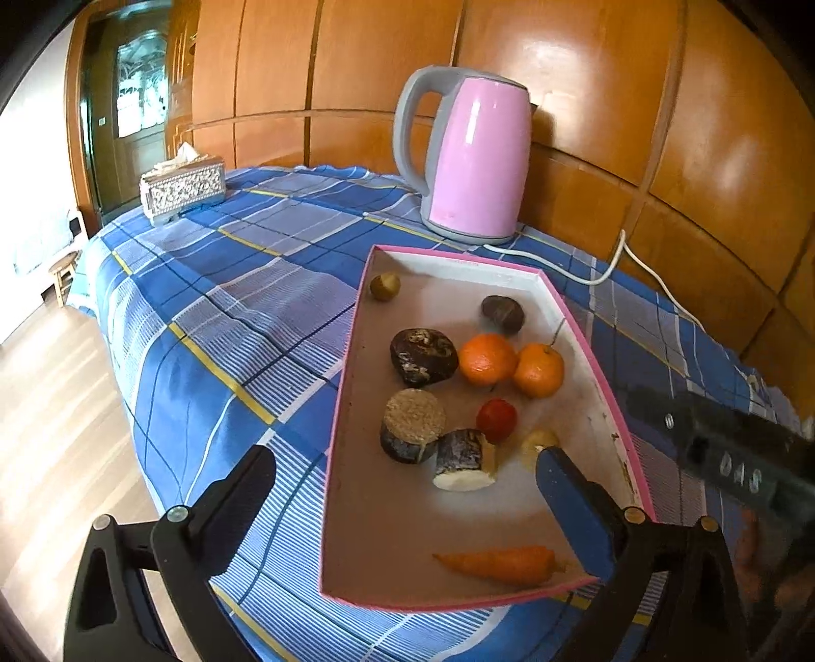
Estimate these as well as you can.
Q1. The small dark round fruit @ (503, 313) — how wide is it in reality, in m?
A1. Approx. 0.041m

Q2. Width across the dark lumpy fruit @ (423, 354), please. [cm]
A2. Approx. 4.4cm

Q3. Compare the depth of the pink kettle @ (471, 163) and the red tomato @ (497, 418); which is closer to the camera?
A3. The red tomato

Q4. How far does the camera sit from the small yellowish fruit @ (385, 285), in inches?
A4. Approx. 10.6in

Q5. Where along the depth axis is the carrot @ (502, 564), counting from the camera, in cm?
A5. Approx. 12.2cm

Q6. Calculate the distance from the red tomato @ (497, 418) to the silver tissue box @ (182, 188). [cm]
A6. Approx. 61.9cm

